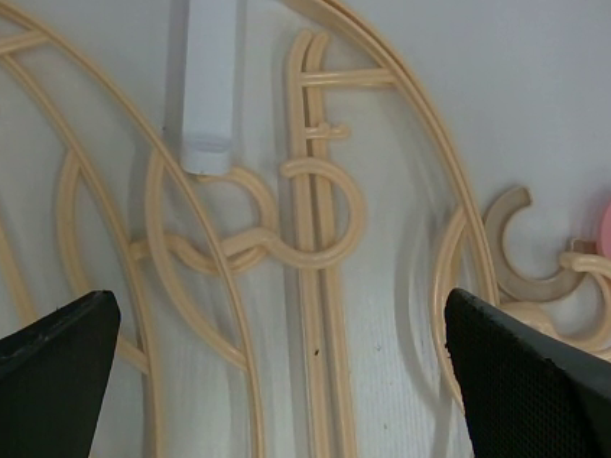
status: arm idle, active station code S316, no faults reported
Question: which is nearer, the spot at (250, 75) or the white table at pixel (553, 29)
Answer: spot at (250, 75)

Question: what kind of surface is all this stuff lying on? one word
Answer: table

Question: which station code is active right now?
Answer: S316

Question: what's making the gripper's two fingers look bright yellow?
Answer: they're actually black, not yellow

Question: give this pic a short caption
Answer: gripper above scattered plastic hangers

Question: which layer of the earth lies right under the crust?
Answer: the mantle

